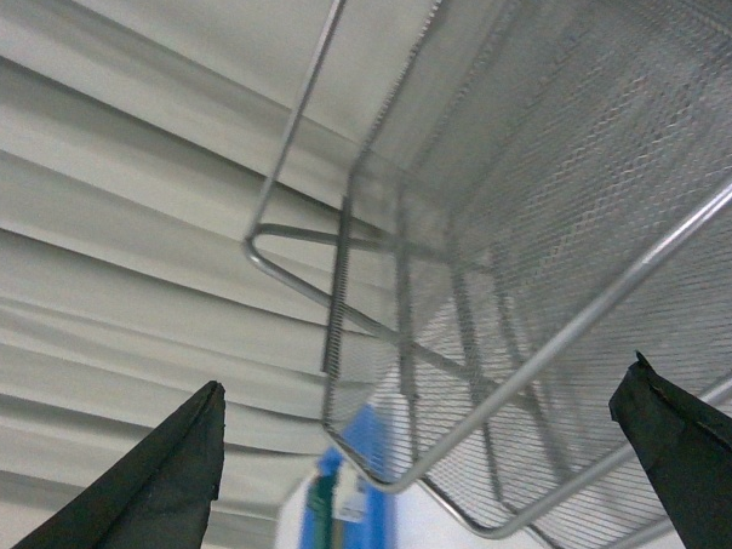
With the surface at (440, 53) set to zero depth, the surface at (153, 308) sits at 6.5 inches.
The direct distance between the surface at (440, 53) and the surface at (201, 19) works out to 7.9 inches.
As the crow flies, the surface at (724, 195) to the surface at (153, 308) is 22.9 inches.
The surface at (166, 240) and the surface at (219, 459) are 18.9 inches apart.
